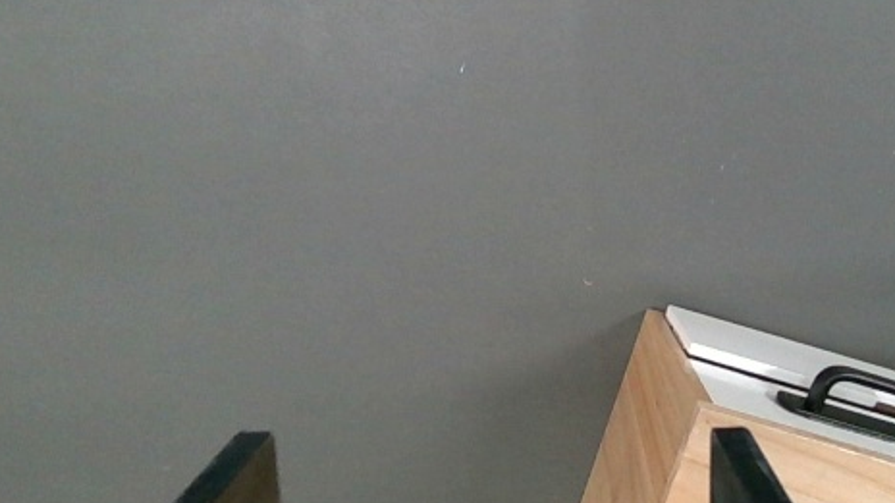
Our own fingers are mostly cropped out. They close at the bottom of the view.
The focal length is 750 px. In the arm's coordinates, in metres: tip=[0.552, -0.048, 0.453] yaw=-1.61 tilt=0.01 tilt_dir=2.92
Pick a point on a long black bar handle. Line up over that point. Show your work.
Long black bar handle: at (832, 376)
Going straight down, the gripper lands at: (533, 220)
Gap right in the picture: about 0.193 m
Gap up in the picture: about -0.087 m
Picture right, in the arm's axes = (cos(yaw), sin(yaw)) = (cos(-1.61), sin(-1.61)) = (-0.039, -0.999)
Picture up, in the arm's axes = (-sin(yaw), cos(yaw)) = (0.999, -0.039)
Move = gap right * picture right + gap up * picture up = 0.193 * (-0.039, -0.999) + (-0.087) * (0.999, -0.039) = (-0.094, -0.189) m
Goal = tip + move = (0.552, -0.048) + (-0.094, -0.189) = (0.458, -0.237) m
Distance to move = sqrt((-0.094)^2 + (-0.189)^2) = 0.211 m
Lined up to begin with (within 0.02 m)? 0.211 >= 0.02, so no
